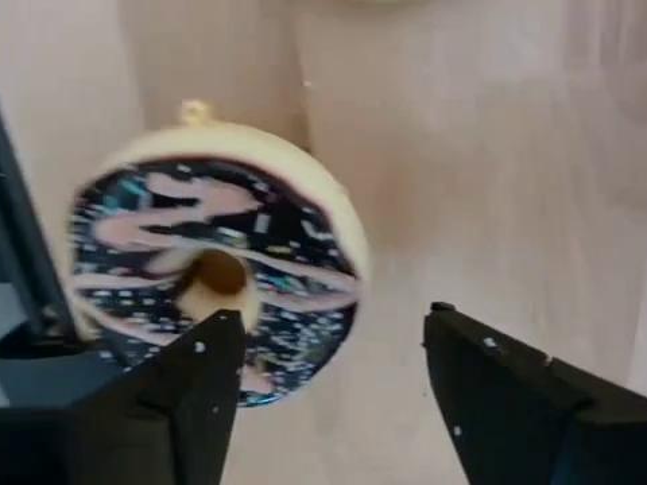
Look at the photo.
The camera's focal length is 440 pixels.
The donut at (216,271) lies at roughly twelve centimetres from the camera.
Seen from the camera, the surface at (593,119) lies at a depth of twelve centimetres.
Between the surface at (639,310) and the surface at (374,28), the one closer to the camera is the surface at (374,28).
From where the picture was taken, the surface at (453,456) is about sixteen centimetres away.
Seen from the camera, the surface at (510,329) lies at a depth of fourteen centimetres.
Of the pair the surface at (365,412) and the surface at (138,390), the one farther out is the surface at (365,412).
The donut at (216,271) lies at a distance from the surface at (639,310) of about thirteen centimetres.
